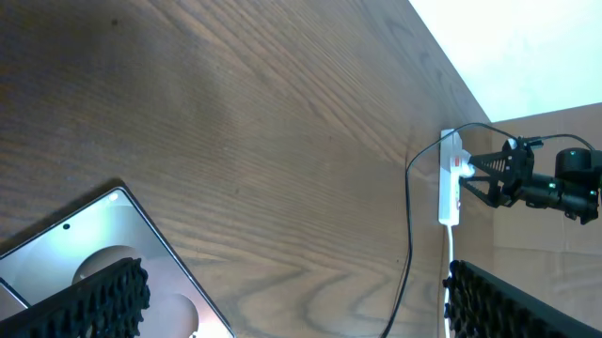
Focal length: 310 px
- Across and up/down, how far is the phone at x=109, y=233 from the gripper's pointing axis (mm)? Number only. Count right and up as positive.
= -127, -53
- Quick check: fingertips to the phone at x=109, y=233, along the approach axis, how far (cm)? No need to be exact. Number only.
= 9
